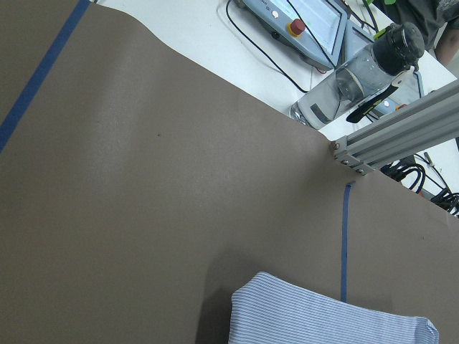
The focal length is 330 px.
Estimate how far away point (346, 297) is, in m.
0.413
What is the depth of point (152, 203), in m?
0.320
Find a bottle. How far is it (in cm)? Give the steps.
Location: (376, 64)
Endpoints: (347, 61), (370, 96)
Apparent span = √((370 − 347)² + (96 − 61)²) = 42 px
Real span ≈ 6.6 cm
Distance from the camera = focal length × real span / apparent span = 330 × 6.6 / 42 = 51.9 cm
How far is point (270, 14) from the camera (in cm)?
65.1
